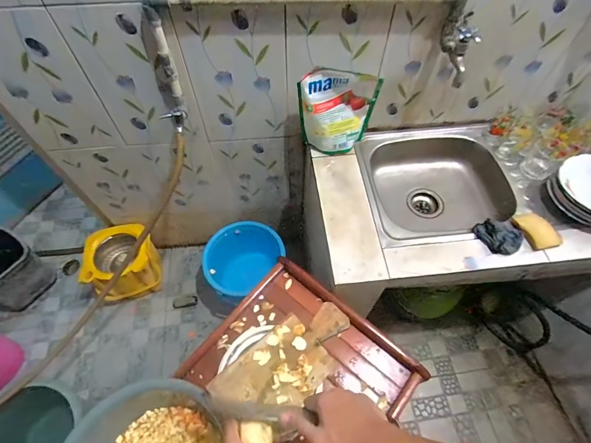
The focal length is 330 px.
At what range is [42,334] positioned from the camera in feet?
4.582

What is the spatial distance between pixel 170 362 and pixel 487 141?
53.55 inches

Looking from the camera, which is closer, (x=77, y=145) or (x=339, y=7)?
(x=339, y=7)

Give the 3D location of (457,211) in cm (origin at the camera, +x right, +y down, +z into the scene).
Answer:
(48.8, -2.9, 100.0)

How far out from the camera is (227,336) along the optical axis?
784 millimetres

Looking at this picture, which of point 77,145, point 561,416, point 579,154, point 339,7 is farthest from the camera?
point 561,416

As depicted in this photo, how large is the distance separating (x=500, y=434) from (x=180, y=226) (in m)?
1.432

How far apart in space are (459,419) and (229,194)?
1.180 meters

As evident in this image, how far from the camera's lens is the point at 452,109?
98.4 cm

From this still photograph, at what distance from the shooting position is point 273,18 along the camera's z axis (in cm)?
72.5

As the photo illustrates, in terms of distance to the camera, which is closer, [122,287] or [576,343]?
[576,343]

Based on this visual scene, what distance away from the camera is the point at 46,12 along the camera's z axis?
687 mm

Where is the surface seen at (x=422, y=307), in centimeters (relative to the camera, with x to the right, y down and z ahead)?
(53.0, 35.8, 138.8)

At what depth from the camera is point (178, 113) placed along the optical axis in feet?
2.682

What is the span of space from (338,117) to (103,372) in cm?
126.4

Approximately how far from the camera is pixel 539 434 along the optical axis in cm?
117.1

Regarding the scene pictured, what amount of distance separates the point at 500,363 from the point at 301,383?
113.2 centimetres

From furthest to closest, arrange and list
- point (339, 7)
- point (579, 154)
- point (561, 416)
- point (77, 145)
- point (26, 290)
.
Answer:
point (26, 290) > point (561, 416) > point (77, 145) > point (579, 154) > point (339, 7)

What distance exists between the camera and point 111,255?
1.350 metres

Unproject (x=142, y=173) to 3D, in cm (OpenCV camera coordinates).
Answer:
(-50.7, -16.1, 110.4)

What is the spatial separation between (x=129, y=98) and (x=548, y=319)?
4.907 feet

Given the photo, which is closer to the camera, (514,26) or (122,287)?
(514,26)

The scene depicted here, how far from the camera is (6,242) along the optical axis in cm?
137.7
